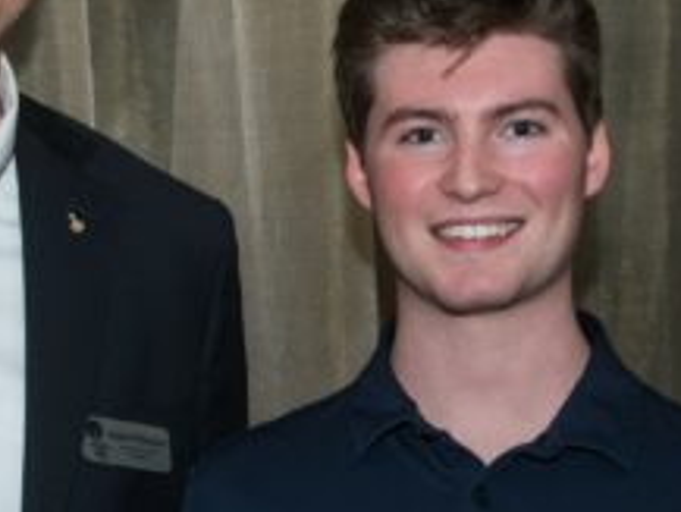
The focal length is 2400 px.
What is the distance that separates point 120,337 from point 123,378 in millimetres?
45

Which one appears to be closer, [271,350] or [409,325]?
[409,325]

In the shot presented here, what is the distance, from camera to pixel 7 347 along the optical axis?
2.55 meters

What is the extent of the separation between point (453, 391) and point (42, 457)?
46cm

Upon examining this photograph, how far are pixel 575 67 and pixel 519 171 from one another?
0.47 ft

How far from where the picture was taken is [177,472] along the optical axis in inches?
104

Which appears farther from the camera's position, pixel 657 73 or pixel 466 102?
pixel 657 73

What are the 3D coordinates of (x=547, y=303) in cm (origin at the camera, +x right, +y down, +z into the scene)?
(20, 5, 234)

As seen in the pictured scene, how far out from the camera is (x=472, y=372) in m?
2.33

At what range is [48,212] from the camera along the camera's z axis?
2606 millimetres

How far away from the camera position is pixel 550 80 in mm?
2344

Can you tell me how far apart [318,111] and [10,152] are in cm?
59

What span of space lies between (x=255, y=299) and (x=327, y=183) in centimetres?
18

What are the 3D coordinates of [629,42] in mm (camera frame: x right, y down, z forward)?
(390, -288, 3258)

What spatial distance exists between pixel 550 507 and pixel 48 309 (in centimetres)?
61

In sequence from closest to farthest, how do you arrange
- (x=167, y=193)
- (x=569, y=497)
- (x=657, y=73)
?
(x=569, y=497) < (x=167, y=193) < (x=657, y=73)

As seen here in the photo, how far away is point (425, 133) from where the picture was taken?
2342 millimetres

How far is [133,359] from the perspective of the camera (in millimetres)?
2604

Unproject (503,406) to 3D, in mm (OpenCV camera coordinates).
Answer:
(157, 145, 2328)

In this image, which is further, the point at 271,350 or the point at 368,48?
the point at 271,350

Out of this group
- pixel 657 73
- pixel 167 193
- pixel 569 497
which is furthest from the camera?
pixel 657 73

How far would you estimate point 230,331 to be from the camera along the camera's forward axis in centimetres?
276

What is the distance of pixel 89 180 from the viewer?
2.68 m
